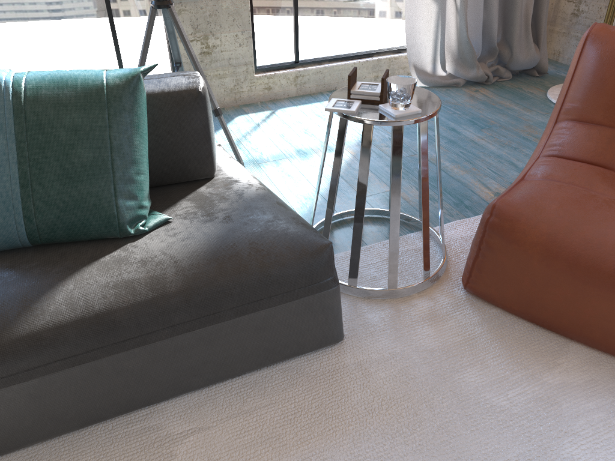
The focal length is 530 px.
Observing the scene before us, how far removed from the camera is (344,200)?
239cm

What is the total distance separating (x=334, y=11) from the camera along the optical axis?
3.40 meters

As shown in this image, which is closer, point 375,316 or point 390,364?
point 390,364

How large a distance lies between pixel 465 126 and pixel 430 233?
1.18 meters

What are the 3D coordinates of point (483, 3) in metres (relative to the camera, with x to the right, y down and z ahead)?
(1.13, -1.46, 3.43)

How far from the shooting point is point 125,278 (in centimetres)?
134

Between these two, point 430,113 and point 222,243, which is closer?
point 222,243

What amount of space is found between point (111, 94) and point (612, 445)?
157 cm

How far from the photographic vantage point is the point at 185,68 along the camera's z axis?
3.14 metres

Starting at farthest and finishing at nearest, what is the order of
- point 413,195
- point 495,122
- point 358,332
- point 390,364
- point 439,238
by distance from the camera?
point 495,122 > point 413,195 > point 439,238 > point 358,332 > point 390,364

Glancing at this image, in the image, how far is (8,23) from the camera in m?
2.74

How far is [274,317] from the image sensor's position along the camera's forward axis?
1.48 meters

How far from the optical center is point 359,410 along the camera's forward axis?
4.72 feet

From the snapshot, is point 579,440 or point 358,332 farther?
point 358,332

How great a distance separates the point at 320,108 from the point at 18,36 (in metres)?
1.70

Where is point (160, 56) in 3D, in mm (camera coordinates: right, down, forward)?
(-863, -1018, 3117)

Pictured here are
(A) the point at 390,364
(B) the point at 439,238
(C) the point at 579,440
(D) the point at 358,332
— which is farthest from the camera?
(B) the point at 439,238

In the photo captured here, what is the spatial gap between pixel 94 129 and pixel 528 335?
141 centimetres

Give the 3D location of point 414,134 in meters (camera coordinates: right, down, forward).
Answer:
(0.60, -0.54, 2.98)

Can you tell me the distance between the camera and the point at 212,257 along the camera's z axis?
1414 mm

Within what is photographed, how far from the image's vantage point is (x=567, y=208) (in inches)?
63.6

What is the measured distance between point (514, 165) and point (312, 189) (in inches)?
40.5

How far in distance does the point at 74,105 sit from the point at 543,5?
326 centimetres
